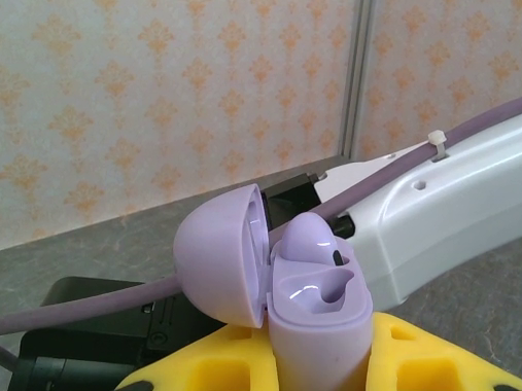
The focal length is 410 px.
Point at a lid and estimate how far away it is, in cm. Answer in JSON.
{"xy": [221, 239], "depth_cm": 7.0}
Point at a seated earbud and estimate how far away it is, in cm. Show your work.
Position in the image: (308, 241)
Edge pixels: (283, 234), (334, 240)
Span in the image = √((334 − 283)² + (240 − 234)²) = 51 px
Real span ≈ 1.2 cm
Depth = focal length × real span / span in the image = 410 × 1.2 / 51 = 9.6 cm
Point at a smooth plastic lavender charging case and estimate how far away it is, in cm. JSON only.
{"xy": [315, 299], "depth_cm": 8.0}
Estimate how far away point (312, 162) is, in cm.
102.5
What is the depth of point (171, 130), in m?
0.723
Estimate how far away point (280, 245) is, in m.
0.094
